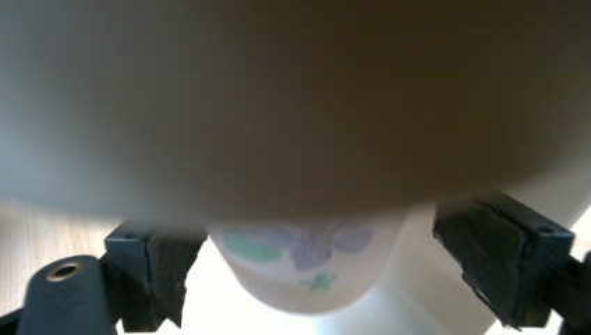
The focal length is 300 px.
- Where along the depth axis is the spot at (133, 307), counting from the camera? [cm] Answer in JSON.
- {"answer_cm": 6.9}
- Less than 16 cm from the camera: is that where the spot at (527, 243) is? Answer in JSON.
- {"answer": true}
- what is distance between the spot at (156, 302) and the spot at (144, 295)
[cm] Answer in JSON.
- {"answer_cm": 0.3}
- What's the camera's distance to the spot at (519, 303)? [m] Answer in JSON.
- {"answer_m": 0.067}
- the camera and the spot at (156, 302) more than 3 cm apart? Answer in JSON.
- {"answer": true}
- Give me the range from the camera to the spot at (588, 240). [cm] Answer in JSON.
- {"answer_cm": 20.1}
